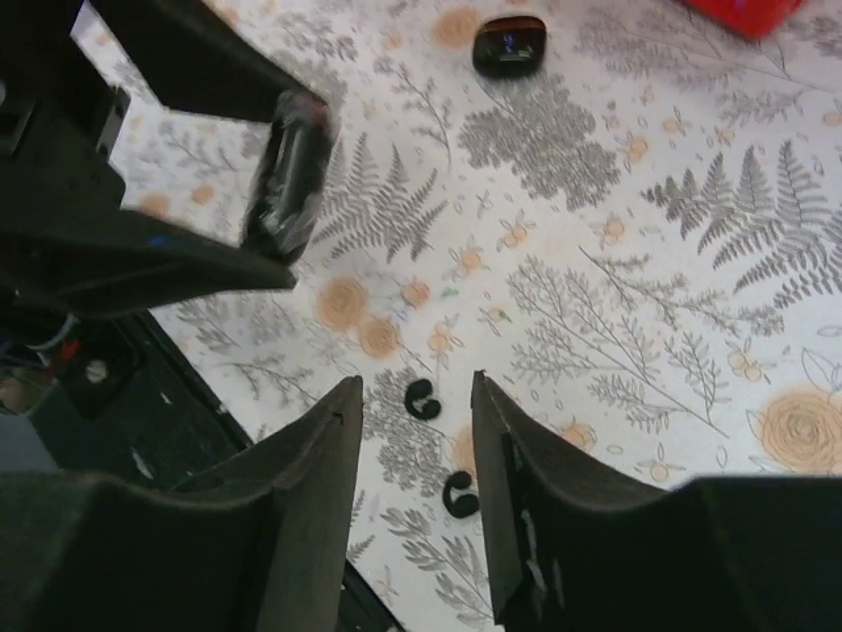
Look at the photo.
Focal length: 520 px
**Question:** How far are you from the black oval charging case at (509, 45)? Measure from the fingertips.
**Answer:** Estimated at 312 mm.

